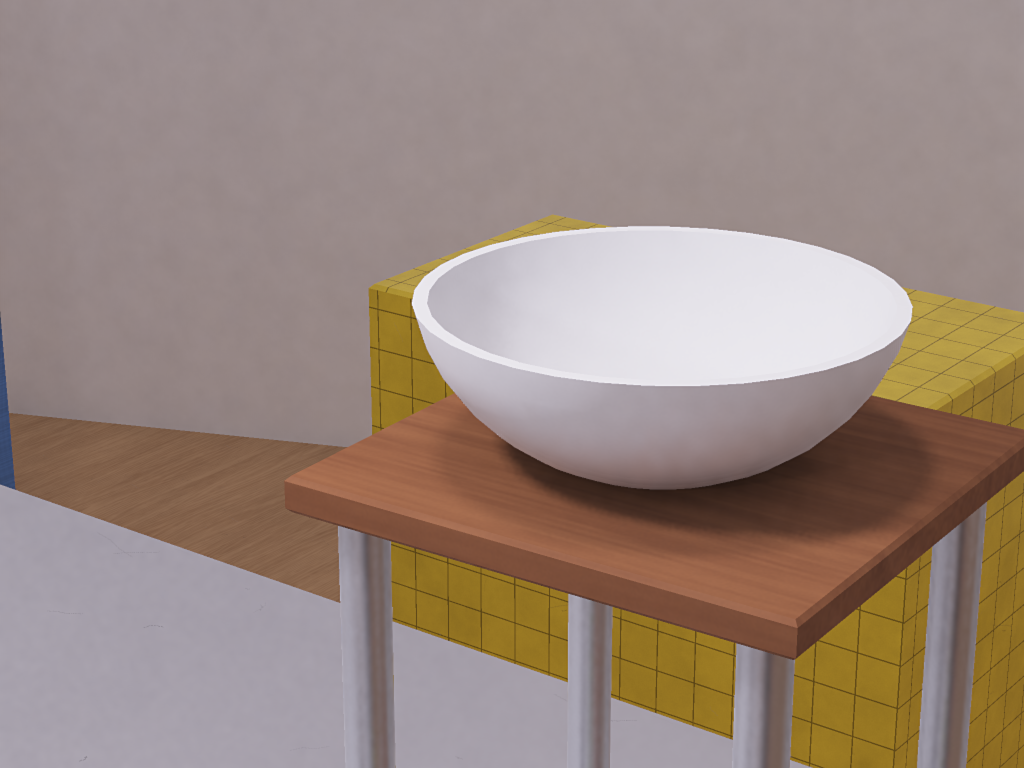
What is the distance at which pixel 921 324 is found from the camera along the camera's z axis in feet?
6.690

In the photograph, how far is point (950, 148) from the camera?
10.346 ft

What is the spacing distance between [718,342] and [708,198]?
2.794m

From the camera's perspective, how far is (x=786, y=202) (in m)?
3.241

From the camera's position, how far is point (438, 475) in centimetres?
45.7

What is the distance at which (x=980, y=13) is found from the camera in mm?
3079

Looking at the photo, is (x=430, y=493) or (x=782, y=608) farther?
(x=430, y=493)

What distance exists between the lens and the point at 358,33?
3320 mm

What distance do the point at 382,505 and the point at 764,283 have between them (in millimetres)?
106

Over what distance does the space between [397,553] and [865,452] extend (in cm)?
177.8

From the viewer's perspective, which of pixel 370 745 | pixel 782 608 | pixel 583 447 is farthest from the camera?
pixel 370 745

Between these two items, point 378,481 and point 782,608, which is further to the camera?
point 378,481

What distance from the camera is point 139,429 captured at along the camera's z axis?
3.632m

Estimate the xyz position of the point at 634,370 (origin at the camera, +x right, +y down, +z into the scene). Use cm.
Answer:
(2.7, -0.3, 49.6)

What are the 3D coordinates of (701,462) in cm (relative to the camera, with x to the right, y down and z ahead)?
(3.6, 1.5, 42.8)

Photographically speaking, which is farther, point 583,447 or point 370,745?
point 370,745

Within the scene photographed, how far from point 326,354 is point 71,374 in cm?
44.1

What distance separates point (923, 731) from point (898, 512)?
0.081 meters

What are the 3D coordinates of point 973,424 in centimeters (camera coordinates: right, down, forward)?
(9.8, 0.9, 48.2)

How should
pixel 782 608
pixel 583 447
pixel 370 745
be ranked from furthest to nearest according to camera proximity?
pixel 370 745 → pixel 583 447 → pixel 782 608

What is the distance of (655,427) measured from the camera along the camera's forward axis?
0.419m

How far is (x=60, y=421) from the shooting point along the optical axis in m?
3.665

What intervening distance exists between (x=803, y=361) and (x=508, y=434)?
77 mm
